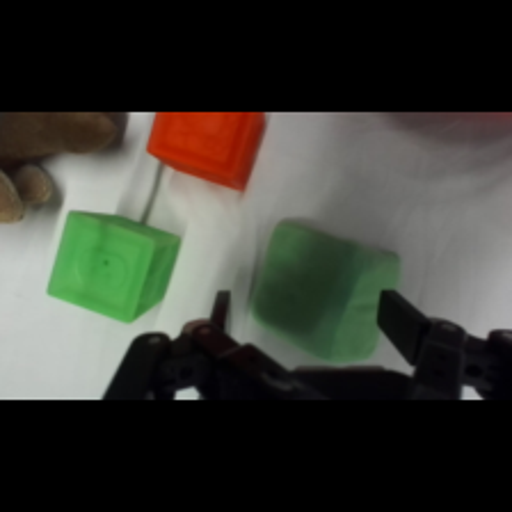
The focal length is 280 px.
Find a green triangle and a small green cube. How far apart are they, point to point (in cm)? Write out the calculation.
Green triangle: pixel (325, 291), depth ≈ 17.6 cm
Small green cube: pixel (113, 264), depth ≈ 17.2 cm
Gap in the image plane ≈ 13.4 cm
Depth gap = 17.6 - 17.2 = 0.4 cm
Straight-line distance = √(gap in the image plane² + depth gap²) = √(13.4² + 0.4²) = 13.4 cm
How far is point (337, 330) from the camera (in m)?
0.175
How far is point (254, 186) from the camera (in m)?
0.211
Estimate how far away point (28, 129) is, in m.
0.171
